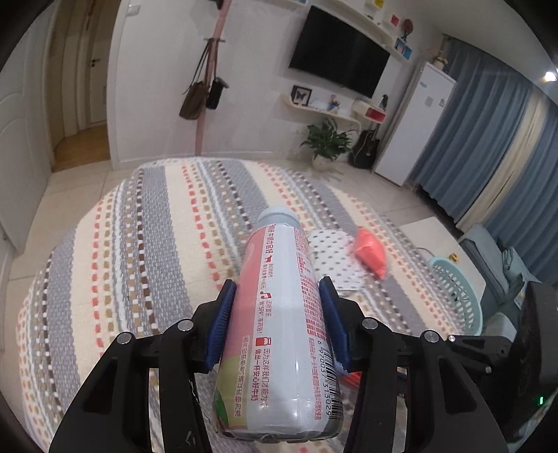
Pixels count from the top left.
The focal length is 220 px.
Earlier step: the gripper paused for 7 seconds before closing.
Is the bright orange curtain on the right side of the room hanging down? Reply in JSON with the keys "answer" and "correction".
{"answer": "yes", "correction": "The curtain hanging on the right is blue-grey with a cream section, not bright orange."}
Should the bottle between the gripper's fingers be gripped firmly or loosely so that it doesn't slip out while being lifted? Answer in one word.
Firmly
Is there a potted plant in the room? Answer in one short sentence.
Yes, there is a potted plant near the far wall.
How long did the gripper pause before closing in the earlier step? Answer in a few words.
7 seconds
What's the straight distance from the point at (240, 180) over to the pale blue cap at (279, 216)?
About 15.7 cm.
